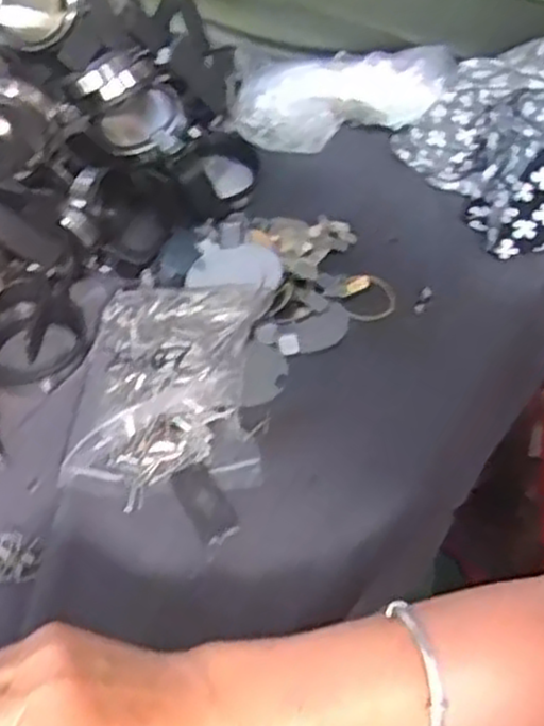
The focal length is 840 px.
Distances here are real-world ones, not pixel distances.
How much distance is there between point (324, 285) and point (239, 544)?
21.3 centimetres

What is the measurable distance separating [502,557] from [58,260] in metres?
0.691

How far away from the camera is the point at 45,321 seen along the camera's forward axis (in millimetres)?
565

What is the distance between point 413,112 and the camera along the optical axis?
0.692 metres

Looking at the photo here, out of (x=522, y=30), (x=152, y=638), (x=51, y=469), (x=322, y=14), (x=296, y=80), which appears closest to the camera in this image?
(x=152, y=638)

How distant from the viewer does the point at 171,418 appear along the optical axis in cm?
51.8

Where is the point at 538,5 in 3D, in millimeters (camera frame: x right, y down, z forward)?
(196, -262, 599)

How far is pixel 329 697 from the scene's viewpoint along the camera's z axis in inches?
14.09

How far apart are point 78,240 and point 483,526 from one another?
680mm

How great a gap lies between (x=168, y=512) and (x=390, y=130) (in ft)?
1.333

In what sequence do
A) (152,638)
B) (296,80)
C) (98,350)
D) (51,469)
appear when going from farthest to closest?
(296,80) > (98,350) > (51,469) > (152,638)

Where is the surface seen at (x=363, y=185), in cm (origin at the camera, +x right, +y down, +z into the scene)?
(7.6, -14.7, 68.7)

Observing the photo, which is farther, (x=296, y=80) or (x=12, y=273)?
(x=296, y=80)

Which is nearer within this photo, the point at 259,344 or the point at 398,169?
the point at 259,344

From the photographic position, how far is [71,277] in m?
0.591

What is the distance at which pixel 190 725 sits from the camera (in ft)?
1.112

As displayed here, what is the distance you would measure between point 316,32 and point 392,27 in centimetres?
16.4

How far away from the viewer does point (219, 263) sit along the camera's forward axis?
0.615m

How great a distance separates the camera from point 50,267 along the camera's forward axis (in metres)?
0.581

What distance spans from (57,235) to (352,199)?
0.237 m

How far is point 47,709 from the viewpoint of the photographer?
31.0cm

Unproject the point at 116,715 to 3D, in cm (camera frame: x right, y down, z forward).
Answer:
(-5.7, 12.8, 32.2)

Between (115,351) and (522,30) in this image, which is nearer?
(115,351)
